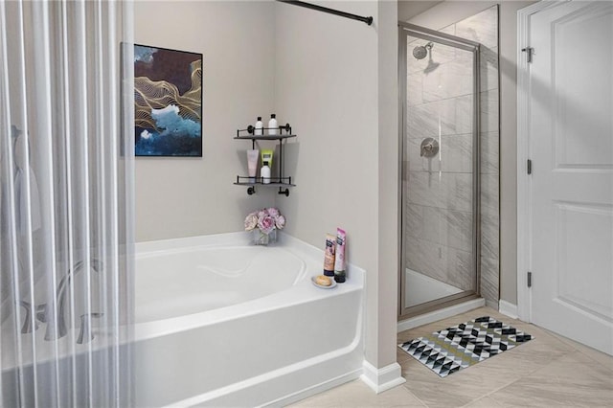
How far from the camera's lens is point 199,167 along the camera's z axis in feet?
8.66

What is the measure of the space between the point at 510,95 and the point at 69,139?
267 centimetres

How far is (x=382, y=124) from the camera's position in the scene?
1.78 metres

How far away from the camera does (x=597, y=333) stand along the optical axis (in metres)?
2.18

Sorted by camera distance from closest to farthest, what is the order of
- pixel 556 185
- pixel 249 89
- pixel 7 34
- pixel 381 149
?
pixel 7 34 → pixel 381 149 → pixel 556 185 → pixel 249 89

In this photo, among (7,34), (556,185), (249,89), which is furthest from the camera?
(249,89)

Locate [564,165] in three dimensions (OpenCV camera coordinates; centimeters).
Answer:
(160, -24, 229)

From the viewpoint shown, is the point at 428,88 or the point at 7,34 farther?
the point at 428,88

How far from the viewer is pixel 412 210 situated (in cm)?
253

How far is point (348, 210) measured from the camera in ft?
6.65

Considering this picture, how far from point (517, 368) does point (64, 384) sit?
2.13 m

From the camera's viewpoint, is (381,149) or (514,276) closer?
(381,149)

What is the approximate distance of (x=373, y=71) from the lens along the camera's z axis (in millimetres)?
1794

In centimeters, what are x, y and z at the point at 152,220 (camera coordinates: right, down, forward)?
(-104, 11, 250)

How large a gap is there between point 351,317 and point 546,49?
82.4 inches

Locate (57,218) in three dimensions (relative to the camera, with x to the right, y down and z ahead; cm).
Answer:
(-75, 4, 110)

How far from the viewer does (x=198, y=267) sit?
256 cm

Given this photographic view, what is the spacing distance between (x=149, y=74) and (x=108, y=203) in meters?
1.56

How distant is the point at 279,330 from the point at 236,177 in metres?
1.40

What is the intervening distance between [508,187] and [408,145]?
818mm

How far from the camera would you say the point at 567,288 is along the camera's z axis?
2.33 m

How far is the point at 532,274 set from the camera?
8.28 ft
